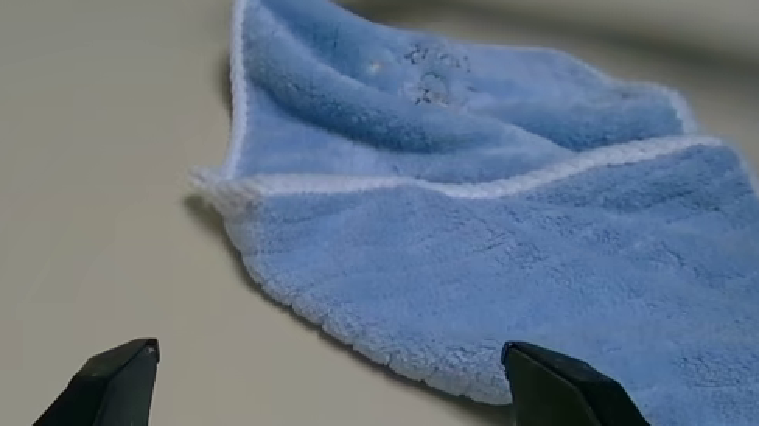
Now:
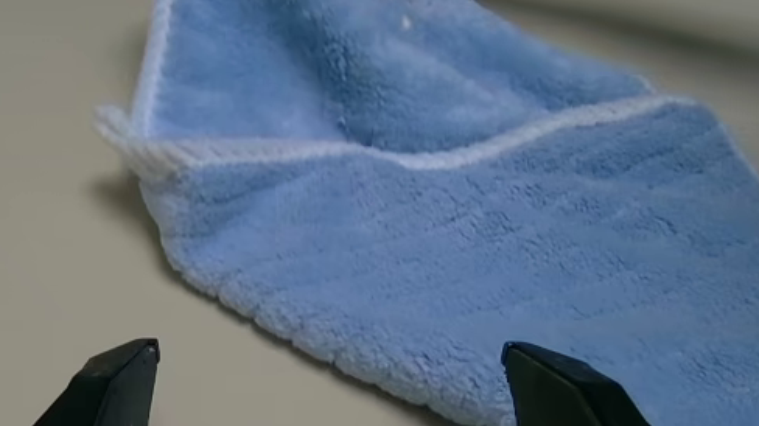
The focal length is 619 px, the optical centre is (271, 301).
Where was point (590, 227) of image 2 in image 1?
[609, 258]
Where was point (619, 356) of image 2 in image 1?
[623, 371]
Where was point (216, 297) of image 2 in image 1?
[290, 306]
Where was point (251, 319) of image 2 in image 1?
[319, 326]
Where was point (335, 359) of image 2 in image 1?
[390, 361]
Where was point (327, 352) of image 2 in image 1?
[384, 354]
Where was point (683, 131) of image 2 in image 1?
[700, 173]
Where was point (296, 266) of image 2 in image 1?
[358, 283]
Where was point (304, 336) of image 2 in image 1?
[365, 341]
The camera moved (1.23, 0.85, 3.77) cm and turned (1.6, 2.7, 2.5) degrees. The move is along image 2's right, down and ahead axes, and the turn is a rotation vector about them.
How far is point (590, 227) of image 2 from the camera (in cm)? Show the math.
Same point in image 1: (609, 258)
Lens distortion: small
Without the rotation = (609, 258) rotated by (-1.6, -2.7, -2.5) degrees = (570, 262)
Disparity in y = 262 - 227 = 35 px
Pixels from centre = 262 - 301 = -39 px
Depth = (focal length * move down - pixels from centre * move ahead) / disparity = (619 * 0.85 - (-39) * 3.77) / 35 = (526.15 - (-147.03)) / 35 = 673.18 / 35 = 19.2 cm
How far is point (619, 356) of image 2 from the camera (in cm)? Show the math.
Same point in image 1: (623, 371)
Lens distortion: small
Without the rotation = (623, 371) rotated by (-1.6, -2.7, -2.5) degrees = (589, 372)
Disparity in x = 589 - 619 = -30 px
Pixels from centre = 589 - 271 = 318 px
Depth = (focal length * move right - pixels from centre * move ahead) / disparity = (619 * 1.23 - 318 * 3.77) / (-30) = (761.37 - 1198.86) / (-30) = -437.49 / (-30) = 14.6 cm
